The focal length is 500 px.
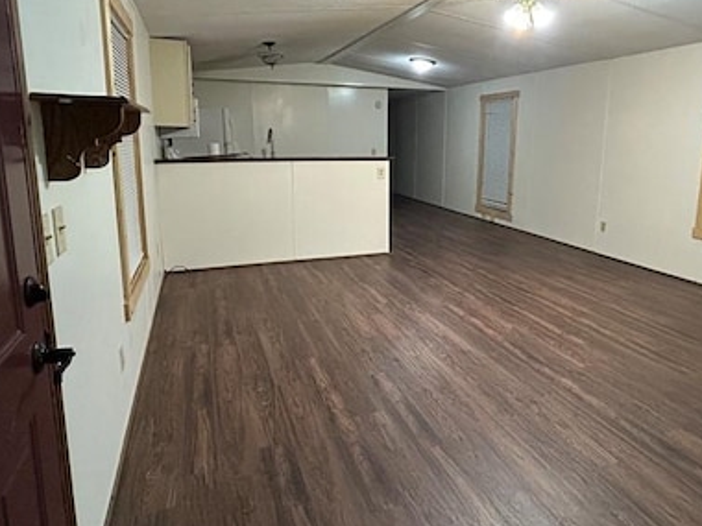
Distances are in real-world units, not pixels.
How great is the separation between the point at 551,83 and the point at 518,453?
16.7 ft

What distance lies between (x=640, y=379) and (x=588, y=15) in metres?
2.92

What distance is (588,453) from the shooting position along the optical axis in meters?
2.17

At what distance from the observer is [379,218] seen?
549cm

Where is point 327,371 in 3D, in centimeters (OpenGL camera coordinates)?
(-12, -61, -295)

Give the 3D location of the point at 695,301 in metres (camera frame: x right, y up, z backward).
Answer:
(2.82, -0.31, -3.95)

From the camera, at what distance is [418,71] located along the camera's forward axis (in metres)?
7.23

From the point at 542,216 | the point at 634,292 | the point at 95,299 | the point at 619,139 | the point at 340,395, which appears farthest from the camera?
the point at 542,216

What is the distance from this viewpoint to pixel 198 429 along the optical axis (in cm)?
245

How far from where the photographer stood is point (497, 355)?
10.1ft

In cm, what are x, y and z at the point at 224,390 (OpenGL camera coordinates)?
(-66, -66, -279)

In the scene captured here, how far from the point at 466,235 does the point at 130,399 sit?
4.92 meters

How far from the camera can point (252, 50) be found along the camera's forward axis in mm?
5649

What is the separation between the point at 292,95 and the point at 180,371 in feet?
20.0

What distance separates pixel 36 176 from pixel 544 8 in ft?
12.5

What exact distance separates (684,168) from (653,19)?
4.66 feet

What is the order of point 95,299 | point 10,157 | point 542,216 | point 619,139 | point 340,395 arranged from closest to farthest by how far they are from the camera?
point 10,157 → point 95,299 → point 340,395 → point 619,139 → point 542,216

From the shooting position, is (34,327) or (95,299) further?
(95,299)

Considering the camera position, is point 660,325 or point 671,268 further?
point 671,268

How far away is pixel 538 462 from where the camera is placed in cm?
213

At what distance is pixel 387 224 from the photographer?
5525 mm

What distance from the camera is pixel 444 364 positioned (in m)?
3.00

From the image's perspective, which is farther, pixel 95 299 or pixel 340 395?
pixel 340 395
